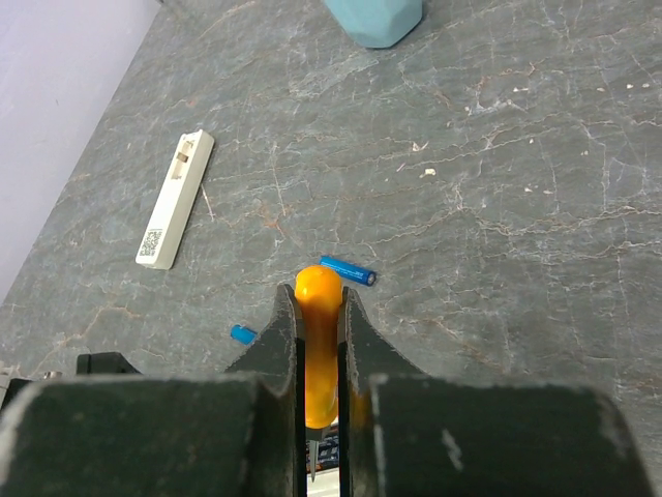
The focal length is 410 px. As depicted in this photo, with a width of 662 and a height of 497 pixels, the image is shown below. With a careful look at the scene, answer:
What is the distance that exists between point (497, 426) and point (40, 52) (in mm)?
834

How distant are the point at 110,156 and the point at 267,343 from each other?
580 millimetres

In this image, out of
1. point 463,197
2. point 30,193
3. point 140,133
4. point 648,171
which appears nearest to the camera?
point 648,171

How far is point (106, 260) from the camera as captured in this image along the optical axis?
467mm

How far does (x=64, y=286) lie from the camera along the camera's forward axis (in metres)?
0.499

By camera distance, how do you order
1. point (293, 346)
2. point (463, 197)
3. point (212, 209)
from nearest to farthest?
point (293, 346) < point (463, 197) < point (212, 209)

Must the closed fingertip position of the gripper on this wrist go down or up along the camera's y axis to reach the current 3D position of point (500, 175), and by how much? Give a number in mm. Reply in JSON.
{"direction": "up", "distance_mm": 63}

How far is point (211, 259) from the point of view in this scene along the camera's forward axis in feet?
1.190

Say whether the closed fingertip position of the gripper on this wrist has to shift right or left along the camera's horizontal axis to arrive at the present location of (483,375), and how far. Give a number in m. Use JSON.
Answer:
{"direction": "right", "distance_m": 0.082}

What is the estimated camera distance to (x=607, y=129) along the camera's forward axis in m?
0.220

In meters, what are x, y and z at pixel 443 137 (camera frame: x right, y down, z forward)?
(0.078, -0.077, 0.277)

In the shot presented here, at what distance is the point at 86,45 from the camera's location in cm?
68.4

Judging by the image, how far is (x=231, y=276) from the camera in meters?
0.339

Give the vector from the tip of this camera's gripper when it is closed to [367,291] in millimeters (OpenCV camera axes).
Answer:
(27, 9, 114)

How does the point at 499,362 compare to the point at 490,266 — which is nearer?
the point at 499,362

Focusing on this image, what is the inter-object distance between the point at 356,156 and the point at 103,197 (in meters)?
0.390

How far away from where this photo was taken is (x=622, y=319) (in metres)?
0.185

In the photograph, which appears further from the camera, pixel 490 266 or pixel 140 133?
pixel 140 133

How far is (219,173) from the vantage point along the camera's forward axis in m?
0.407

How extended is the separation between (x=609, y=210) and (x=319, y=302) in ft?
0.562

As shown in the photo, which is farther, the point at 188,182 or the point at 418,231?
the point at 188,182

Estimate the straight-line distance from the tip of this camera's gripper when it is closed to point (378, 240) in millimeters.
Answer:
132

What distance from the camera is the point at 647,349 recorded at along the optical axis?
0.578ft

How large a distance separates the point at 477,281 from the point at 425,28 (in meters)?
0.221

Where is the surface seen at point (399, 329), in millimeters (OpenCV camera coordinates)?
(42, 48, 242)

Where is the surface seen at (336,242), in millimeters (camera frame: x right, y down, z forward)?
(5, -5, 292)

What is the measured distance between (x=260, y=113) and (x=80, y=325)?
0.305m
